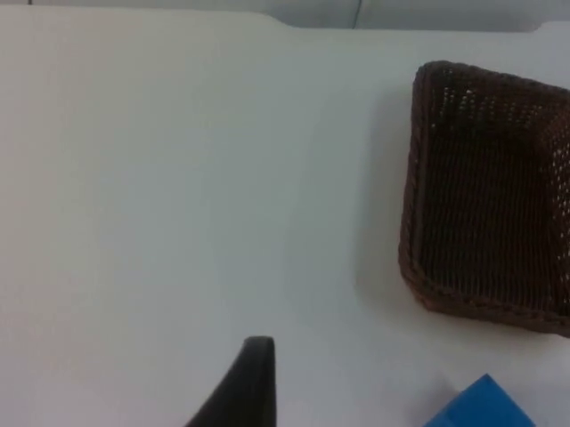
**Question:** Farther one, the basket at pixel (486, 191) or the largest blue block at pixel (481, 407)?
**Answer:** basket

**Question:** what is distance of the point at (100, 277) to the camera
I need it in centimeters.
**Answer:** 44.9

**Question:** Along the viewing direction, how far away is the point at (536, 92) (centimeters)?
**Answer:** 57.1

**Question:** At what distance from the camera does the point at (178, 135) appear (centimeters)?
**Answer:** 55.0

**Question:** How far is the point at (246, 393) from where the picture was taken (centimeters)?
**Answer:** 12.0

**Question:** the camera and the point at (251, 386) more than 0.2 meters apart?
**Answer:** nope

